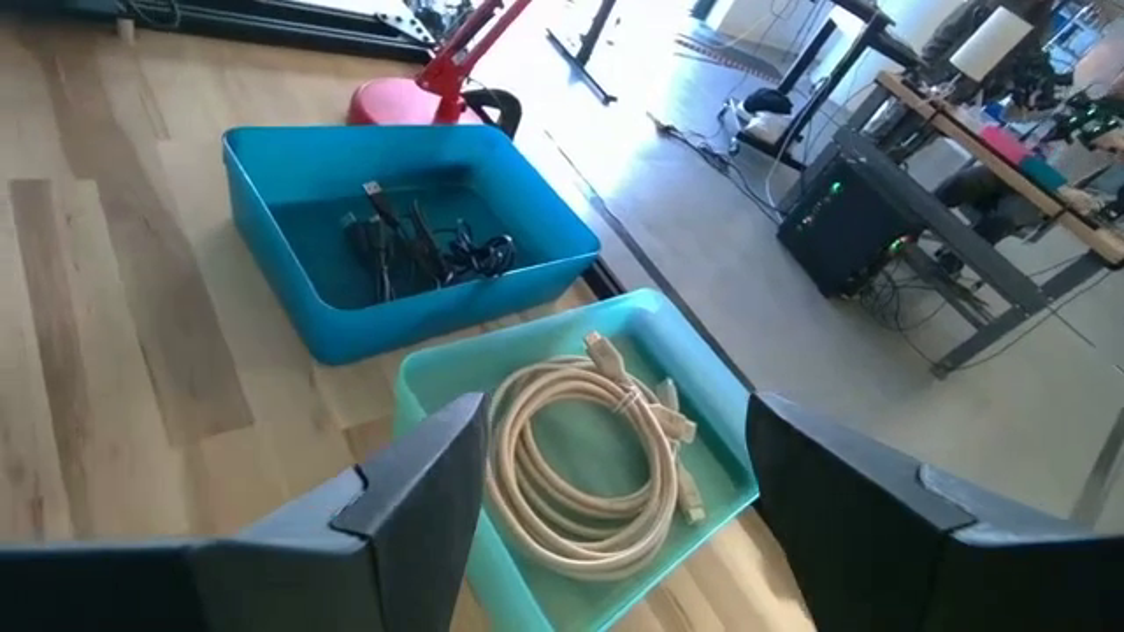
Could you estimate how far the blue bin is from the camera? 0.361 metres.
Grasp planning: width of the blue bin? 0.260 metres.
